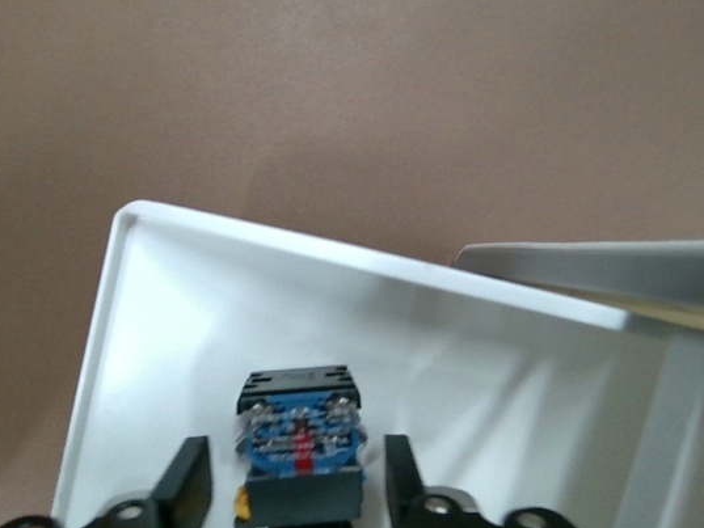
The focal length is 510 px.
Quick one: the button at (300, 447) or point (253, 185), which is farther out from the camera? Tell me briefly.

Point (253, 185), I'd say.

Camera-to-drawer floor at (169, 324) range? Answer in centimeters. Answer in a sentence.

Its depth is about 16.1 cm.

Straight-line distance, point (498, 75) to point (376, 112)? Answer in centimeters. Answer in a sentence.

My estimate is 6.3 cm.

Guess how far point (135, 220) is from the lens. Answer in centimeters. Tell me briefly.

Depth: 15.5 cm.

